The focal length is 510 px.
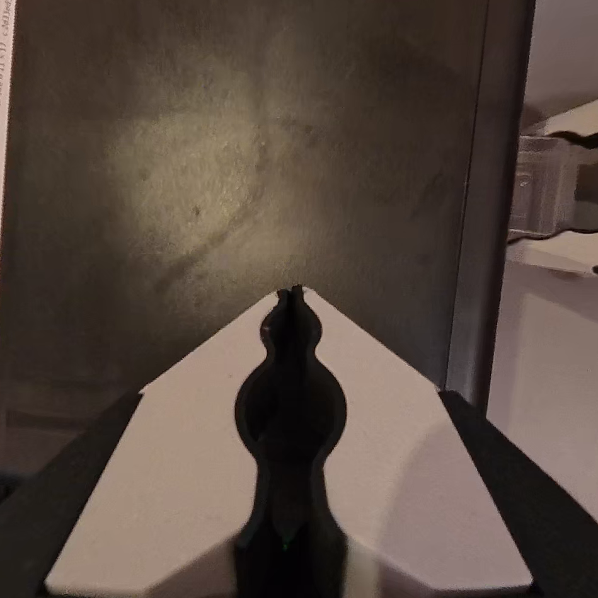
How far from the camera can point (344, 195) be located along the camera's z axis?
0.507 feet

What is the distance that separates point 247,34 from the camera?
0.532 ft

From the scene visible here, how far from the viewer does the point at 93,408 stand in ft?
0.53

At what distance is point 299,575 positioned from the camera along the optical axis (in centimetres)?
14.2

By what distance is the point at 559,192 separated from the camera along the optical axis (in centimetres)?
30.9

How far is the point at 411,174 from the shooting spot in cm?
15.2

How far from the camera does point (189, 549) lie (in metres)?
0.07
